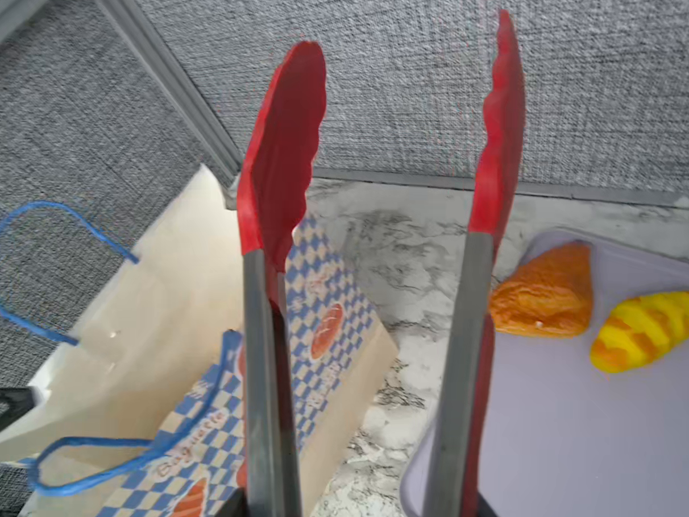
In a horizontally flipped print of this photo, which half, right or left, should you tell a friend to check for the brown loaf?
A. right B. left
B
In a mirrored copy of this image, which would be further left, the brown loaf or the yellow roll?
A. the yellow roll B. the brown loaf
A
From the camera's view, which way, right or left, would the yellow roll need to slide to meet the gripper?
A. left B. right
A
